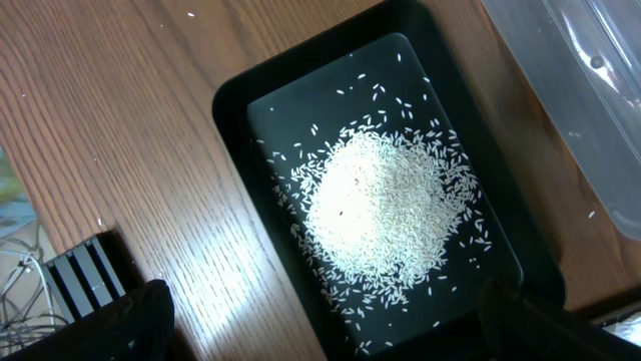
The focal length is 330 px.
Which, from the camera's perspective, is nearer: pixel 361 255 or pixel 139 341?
pixel 139 341

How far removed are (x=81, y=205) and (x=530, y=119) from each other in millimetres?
412

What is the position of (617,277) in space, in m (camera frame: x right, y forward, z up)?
(0.250, 0.274, -0.081)

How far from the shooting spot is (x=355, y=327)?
285 millimetres

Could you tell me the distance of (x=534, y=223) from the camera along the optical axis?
24.9cm

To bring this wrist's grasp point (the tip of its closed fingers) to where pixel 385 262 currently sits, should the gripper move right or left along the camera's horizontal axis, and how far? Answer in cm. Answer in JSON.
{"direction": "right", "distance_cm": 5.4}

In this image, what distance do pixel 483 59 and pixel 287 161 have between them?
0.627 ft

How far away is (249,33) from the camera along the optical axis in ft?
0.95

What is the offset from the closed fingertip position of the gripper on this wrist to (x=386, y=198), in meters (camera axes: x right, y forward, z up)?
(0.055, 0.186, 0.019)

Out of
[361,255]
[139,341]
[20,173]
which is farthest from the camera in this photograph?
[20,173]

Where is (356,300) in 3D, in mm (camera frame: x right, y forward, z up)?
(28, 284, -104)

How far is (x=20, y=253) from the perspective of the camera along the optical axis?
1.15 metres

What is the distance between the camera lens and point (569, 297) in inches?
10.86

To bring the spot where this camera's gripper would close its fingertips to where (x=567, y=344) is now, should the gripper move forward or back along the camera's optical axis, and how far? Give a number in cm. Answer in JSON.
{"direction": "back", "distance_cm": 3.6}

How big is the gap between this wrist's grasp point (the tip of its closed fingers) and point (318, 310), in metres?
0.20

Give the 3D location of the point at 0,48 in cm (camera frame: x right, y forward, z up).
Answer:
(-30.7, 30.8, 12.6)

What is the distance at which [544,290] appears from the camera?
0.26m

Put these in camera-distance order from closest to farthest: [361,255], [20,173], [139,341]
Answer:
[139,341] < [361,255] < [20,173]

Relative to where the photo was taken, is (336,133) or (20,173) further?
(20,173)

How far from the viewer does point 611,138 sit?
27.2cm

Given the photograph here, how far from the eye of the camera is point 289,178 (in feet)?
0.94

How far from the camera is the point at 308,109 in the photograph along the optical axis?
285mm

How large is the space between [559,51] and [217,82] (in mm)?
298

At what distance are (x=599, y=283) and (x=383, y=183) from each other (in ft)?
0.67

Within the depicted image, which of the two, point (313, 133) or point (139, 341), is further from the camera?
point (313, 133)

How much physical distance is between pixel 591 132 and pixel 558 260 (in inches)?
4.40
